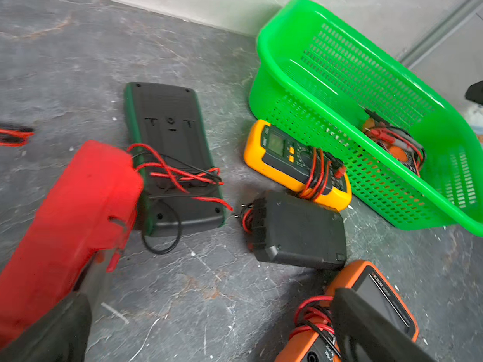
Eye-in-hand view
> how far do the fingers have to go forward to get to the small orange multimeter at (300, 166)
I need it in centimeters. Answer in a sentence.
The approach depth from the fingertips to the small orange multimeter at (300, 166) is about 21.2 cm.
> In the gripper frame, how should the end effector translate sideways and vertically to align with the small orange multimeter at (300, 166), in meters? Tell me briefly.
Shift 0.107 m right and 0.058 m down.
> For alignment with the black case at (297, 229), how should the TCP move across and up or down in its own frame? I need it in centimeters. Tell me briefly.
Move the gripper 8.8 cm right and 8.8 cm down.
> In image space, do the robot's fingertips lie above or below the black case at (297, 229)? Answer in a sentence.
In the frame, the robot's fingertips are below the black case at (297, 229).
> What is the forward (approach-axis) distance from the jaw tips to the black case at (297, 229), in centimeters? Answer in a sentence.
Only counting the approach direction, the black case at (297, 229) is forward of the fingertip plane by 14.2 cm.
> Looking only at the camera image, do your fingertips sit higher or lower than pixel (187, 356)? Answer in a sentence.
In the camera image, the fingertips appear higher than pixel (187, 356).
